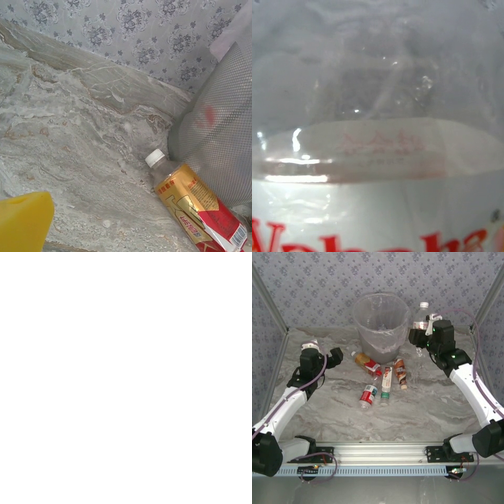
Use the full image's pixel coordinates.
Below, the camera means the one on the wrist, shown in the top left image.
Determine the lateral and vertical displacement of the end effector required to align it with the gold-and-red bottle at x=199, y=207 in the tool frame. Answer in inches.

Go 2.5 inches right and 6.1 inches down.

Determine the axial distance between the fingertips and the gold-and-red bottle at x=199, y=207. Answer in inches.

Still 5.6 inches.

